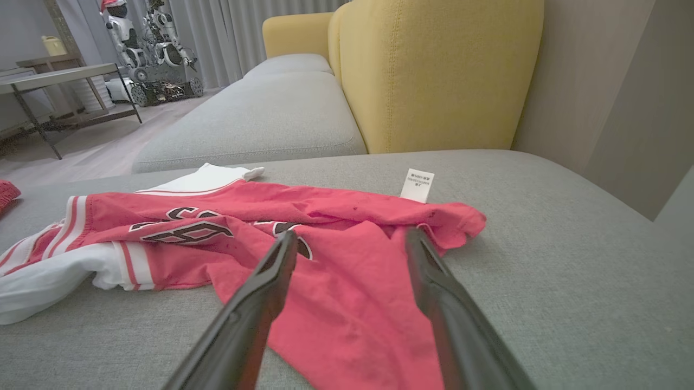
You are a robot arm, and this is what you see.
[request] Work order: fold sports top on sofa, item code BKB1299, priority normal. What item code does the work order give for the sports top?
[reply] The item code is BKB1299.
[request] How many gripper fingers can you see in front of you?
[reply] There are two gripper fingers in view.
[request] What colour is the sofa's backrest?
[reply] Mustard yellow.
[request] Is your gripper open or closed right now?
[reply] The gripper is open.
[request] Which is farther from the spot the photo was taken from, the surface at (79, 374) or the spot located at (434, 70)? Answer in a sentence.
[reply] Comparing how far the surface at (79, 374) and the spot located at (434, 70) are from the camera, the farther is the spot located at (434, 70).
